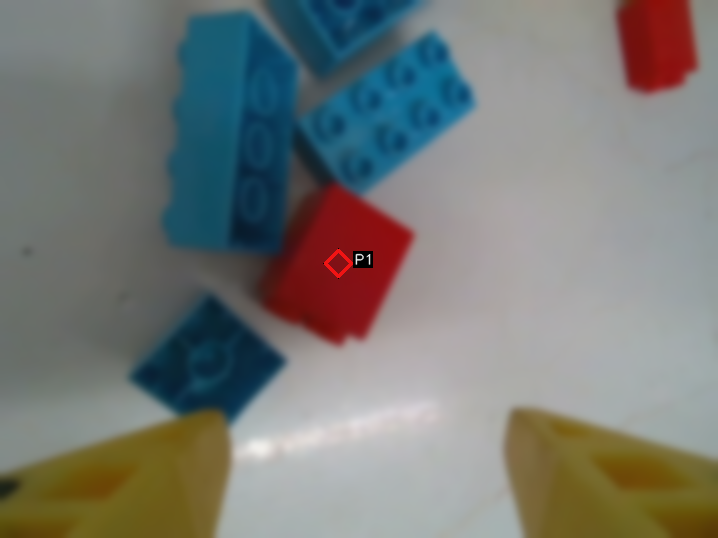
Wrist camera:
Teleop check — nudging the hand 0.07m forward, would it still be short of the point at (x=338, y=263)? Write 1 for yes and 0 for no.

0

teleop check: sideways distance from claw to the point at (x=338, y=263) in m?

left 0.008m

